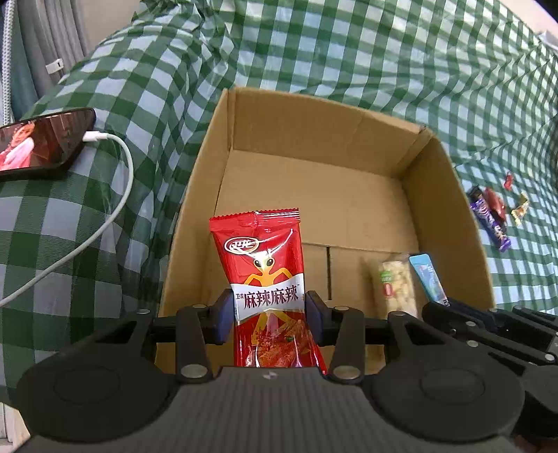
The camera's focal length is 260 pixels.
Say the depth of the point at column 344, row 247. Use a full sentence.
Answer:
The estimated depth of the point at column 344, row 247 from the camera is 29.4 centimeters.
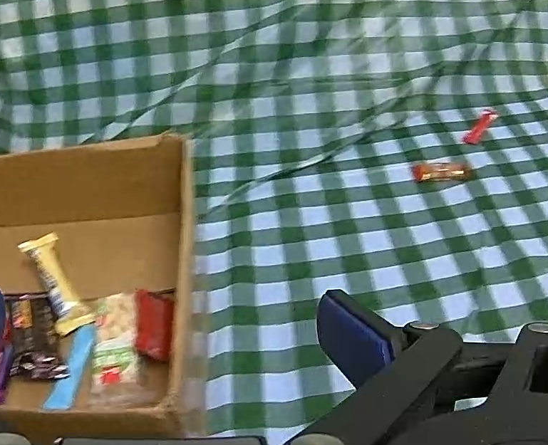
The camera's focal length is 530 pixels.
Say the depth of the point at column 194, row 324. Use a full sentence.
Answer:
The estimated depth of the point at column 194, row 324 from the camera is 40.0 centimeters.
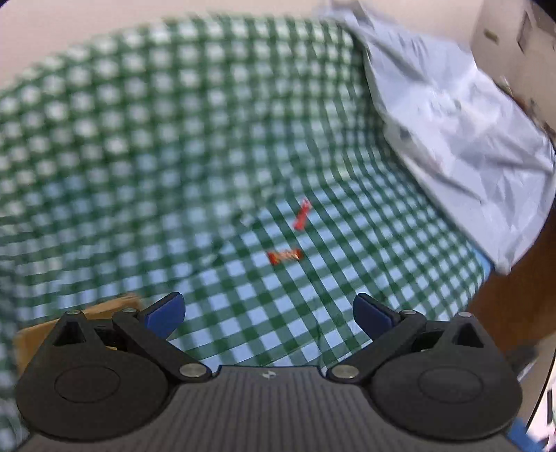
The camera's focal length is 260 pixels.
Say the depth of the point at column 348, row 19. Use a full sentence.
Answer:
The estimated depth of the point at column 348, row 19 from the camera is 54.5 centimeters.
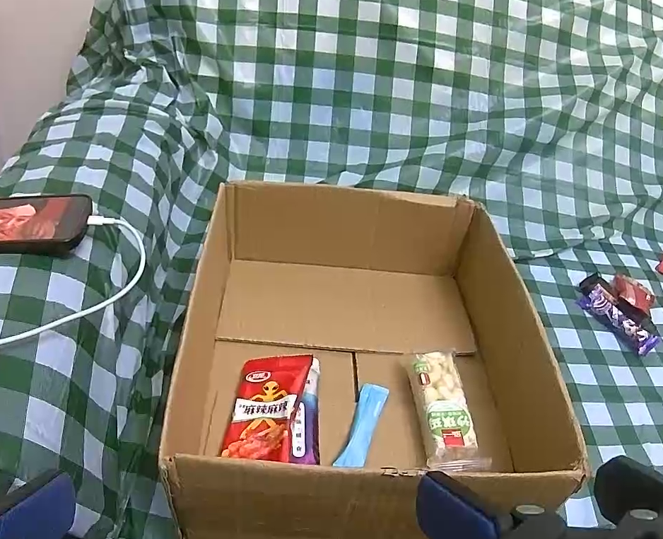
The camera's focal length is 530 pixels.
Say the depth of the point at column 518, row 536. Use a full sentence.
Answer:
The estimated depth of the point at column 518, row 536 from the camera is 8.3 centimeters.
